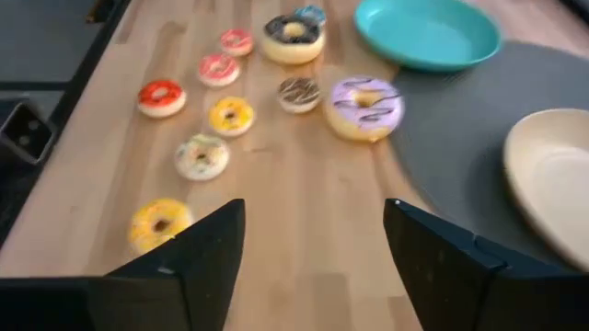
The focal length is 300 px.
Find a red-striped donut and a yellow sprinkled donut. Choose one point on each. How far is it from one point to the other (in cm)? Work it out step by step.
Red-striped donut: pixel (160, 93), depth ≈ 32.0 cm
Yellow sprinkled donut: pixel (232, 115), depth ≈ 31.8 cm
Offset in the image plane ≈ 8.1 cm
Depth offset = 32.0 - 31.8 = 0.2 cm
Straight-line distance = sqrt(offset in the image plane^2 + depth offset^2) = sqrt(8.1^2 + 0.2^2) = 8.1 cm
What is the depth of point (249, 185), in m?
0.282
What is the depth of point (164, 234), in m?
0.233
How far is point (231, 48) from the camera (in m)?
0.376
